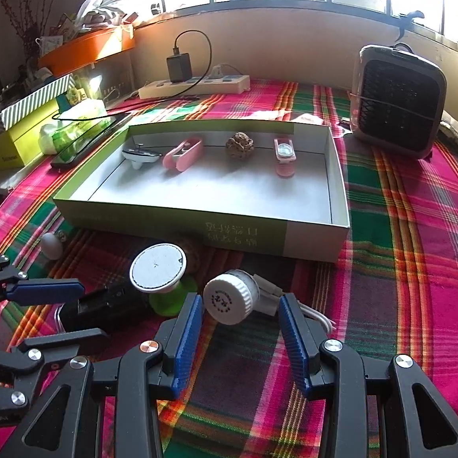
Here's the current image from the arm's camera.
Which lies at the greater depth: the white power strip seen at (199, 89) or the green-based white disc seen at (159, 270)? the white power strip
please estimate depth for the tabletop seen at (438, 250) 15.5 cm
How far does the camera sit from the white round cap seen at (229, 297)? 12.2 cm
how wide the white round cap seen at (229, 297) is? 3.1 cm
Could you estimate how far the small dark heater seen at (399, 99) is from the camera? 19.7 cm
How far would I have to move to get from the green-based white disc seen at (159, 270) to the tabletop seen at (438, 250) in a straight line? 21.4 cm
